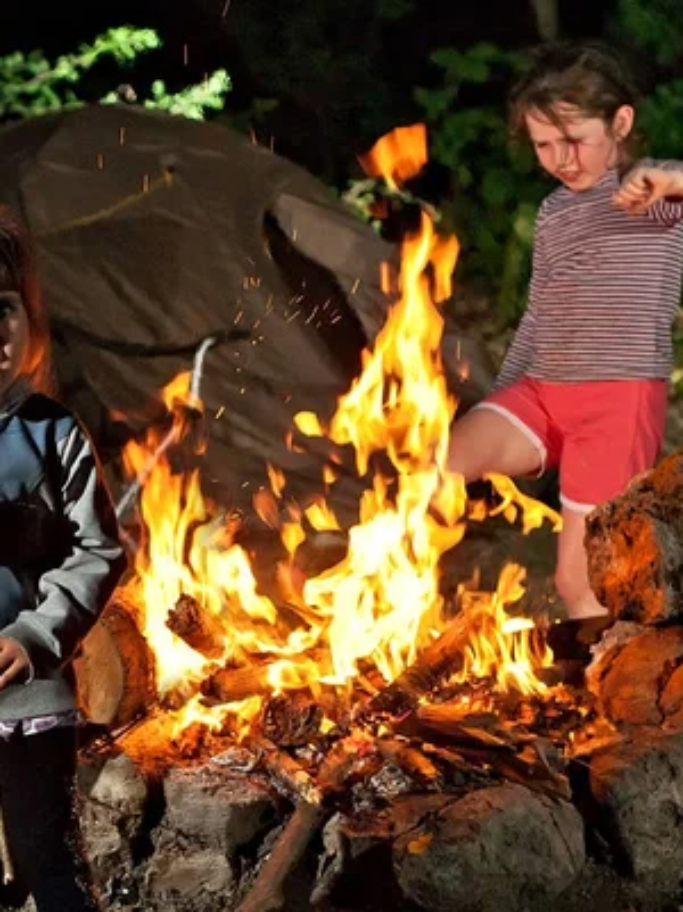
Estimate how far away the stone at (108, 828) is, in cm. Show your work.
Opposite edges: (94, 755), (100, 902)
True size ≈ 33.0 cm
Size in pixels = sqrt((100 - 94)^2 + (902 - 755)^2) = 147 px
Focal length ≈ 1810 px
Depth = focal length * true size / size in pixels = 1810 * 33.0 / 147 = 406.3 cm
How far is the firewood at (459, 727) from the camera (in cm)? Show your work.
Opposite edges: (404, 725), (509, 737)
True size ≈ 24.9 cm
Size in pixels = sqrt((509 - 404)^2 + (737 - 725)^2) = 106 px
Depth = focal length * true size / size in pixels = 1810 * 24.9 / 106 = 425.2 cm
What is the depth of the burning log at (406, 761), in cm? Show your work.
Opposite edges: (380, 740), (440, 778)
True size ≈ 16.3 cm
Size in pixels = sqrt((440 - 380)^2 + (778 - 740)^2) = 71 px
Depth = focal length * true size / size in pixels = 1810 * 16.3 / 71 = 415.5 cm
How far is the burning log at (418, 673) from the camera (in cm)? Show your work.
Opposite edges: (362, 718), (479, 615)
True size ≈ 39.6 cm
Size in pixels = sqrt((479 - 362)^2 + (718 - 615)^2) = 156 px
Depth = focal length * true size / size in pixels = 1810 * 39.6 / 156 = 459.5 cm
